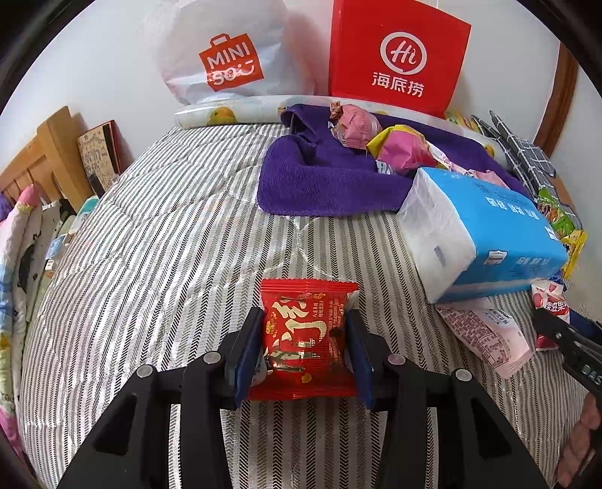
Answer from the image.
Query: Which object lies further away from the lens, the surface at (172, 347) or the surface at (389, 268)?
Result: surface at (389, 268)
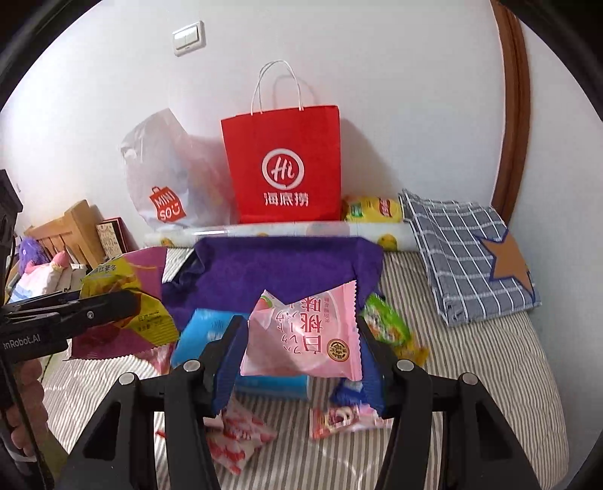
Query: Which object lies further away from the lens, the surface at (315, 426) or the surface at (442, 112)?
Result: surface at (442, 112)
